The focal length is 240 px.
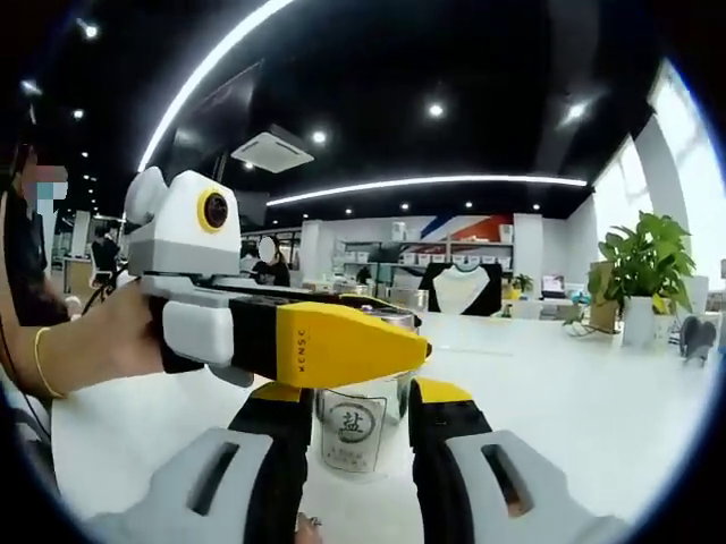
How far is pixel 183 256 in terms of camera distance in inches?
4.07

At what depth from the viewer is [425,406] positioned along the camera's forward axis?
70mm

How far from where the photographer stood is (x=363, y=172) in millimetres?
4259

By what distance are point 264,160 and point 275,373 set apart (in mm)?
3771

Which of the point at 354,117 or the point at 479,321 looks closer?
the point at 479,321

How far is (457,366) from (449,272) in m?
0.94

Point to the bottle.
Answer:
(355, 431)

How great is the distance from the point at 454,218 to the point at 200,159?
531.8 cm

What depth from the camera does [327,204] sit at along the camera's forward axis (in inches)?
223.16

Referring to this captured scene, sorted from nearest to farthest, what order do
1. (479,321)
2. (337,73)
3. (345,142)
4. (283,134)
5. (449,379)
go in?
1. (449,379)
2. (479,321)
3. (337,73)
4. (283,134)
5. (345,142)

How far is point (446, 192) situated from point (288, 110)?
3.62 meters

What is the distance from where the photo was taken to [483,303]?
3.255 ft

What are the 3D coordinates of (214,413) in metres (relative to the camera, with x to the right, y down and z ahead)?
(-0.134, 0.131, 0.162)

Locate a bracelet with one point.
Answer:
(36, 357)

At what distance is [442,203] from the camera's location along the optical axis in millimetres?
5267

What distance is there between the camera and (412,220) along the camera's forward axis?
5606 mm

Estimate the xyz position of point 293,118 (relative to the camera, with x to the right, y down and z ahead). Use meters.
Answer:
(-0.900, -2.072, 2.658)

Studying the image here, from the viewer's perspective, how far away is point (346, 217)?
5.90 meters

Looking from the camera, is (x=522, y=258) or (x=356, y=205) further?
(x=356, y=205)
